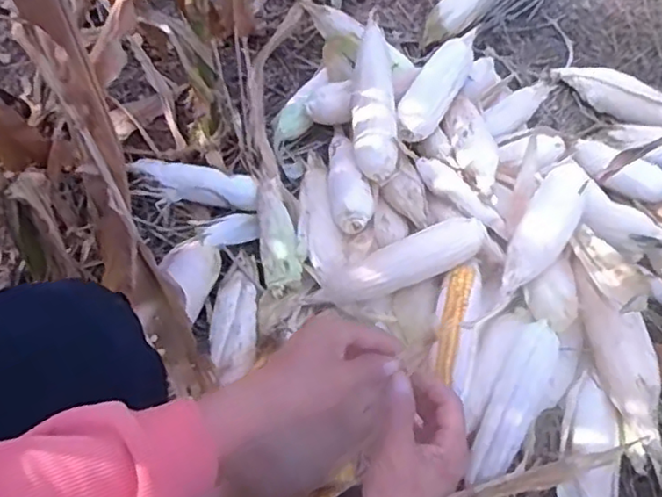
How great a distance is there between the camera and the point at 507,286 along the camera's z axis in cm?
78.5

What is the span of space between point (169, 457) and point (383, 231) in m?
0.541

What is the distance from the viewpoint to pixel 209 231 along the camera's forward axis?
0.860 metres

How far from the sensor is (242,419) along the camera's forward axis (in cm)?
41.8

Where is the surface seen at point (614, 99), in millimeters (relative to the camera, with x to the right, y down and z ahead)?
(474, -249, 1054)

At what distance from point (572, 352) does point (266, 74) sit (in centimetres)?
66.1

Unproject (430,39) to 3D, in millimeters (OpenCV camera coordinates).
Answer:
(169, -356, 1070)

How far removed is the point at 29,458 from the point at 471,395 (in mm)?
538

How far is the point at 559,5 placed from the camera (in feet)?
3.983

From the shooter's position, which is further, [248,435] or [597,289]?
[597,289]

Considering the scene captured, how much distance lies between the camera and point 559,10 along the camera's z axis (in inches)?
47.67

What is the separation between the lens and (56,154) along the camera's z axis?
0.804 metres

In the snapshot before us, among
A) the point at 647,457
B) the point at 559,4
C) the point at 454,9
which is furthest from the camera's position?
the point at 559,4

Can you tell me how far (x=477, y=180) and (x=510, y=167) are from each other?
0.054 m

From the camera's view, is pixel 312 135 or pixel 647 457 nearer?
pixel 647 457

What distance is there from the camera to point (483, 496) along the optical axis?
733mm

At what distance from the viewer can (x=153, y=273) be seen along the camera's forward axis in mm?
610

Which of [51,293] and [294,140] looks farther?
[294,140]

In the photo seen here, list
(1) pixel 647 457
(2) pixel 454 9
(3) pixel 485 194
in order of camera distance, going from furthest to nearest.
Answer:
(2) pixel 454 9
(3) pixel 485 194
(1) pixel 647 457

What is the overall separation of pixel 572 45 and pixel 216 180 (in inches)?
27.74

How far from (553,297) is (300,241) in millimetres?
337

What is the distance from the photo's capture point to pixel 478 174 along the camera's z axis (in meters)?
0.882

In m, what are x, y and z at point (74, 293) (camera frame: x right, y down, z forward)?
(-0.185, 0.033, 0.453)
